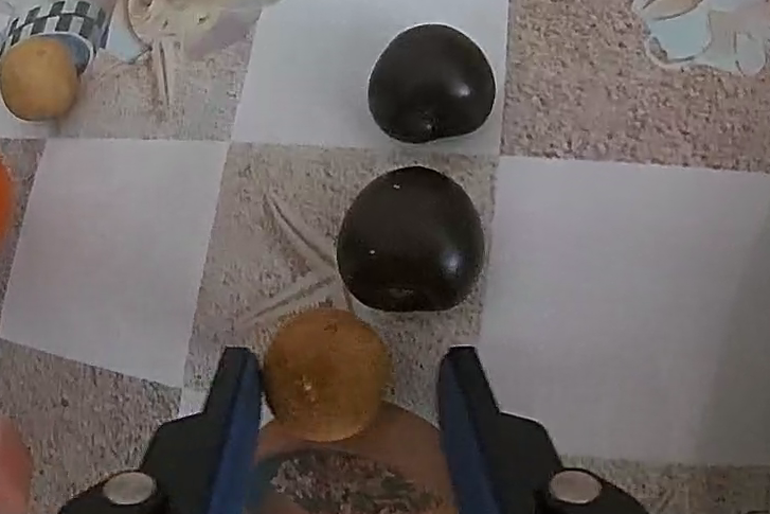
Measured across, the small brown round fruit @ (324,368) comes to 24 mm.
